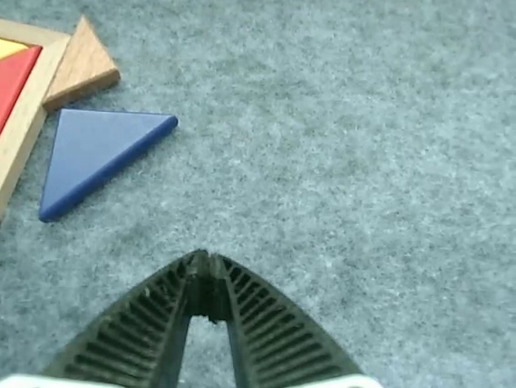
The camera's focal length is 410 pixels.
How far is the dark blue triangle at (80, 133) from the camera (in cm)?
16.9
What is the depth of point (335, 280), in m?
0.156
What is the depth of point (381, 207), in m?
0.167
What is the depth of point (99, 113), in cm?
16.7
